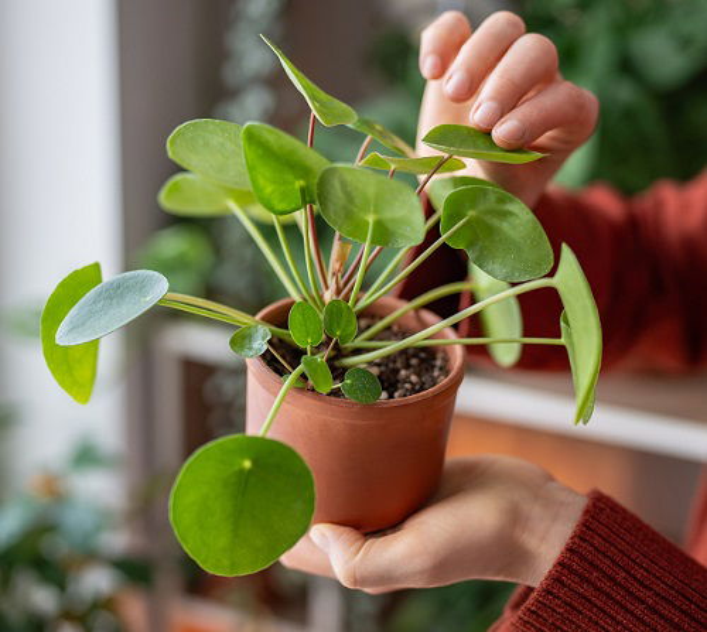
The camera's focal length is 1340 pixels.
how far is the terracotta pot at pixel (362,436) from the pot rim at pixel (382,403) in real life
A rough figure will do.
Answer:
2 cm
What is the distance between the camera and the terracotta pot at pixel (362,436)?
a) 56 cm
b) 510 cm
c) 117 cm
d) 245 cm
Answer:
a
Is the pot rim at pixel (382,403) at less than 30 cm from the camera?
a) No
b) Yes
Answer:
a
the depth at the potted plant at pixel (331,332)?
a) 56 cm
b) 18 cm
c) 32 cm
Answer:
a
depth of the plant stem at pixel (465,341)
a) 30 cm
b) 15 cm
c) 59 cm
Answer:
c
